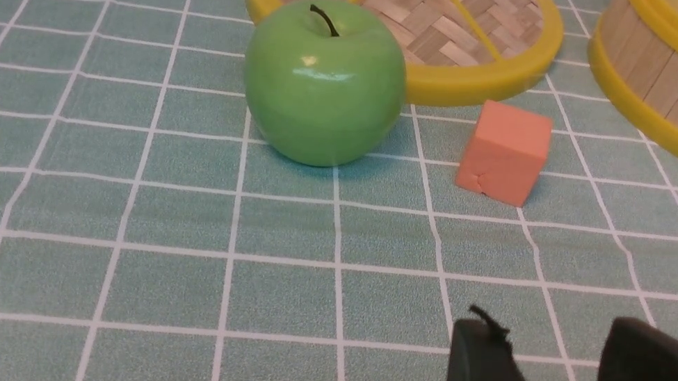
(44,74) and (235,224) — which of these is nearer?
(235,224)

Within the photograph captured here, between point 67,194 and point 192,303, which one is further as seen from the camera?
point 67,194

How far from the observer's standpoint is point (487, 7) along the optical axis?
1.388 ft

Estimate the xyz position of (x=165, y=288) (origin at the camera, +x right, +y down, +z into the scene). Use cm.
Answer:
(-7.1, 4.0, 25.3)

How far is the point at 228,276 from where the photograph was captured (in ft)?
0.867

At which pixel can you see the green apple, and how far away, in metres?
[325, 81], 0.282 metres

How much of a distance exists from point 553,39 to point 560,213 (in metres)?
0.150

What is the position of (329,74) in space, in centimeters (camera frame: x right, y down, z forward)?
(-0.4, -5.2, 28.2)

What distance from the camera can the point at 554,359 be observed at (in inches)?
10.54

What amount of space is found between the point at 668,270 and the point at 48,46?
352 mm

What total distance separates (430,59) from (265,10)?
10.6cm

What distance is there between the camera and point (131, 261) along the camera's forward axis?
259 mm

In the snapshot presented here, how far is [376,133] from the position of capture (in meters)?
0.307

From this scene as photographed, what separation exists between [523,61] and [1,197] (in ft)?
1.006

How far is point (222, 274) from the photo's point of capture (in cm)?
26.4

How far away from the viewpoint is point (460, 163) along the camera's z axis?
330 mm

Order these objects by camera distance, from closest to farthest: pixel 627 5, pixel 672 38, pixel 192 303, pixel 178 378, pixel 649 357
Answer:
pixel 649 357 → pixel 178 378 → pixel 192 303 → pixel 672 38 → pixel 627 5

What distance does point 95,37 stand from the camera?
36.7 cm
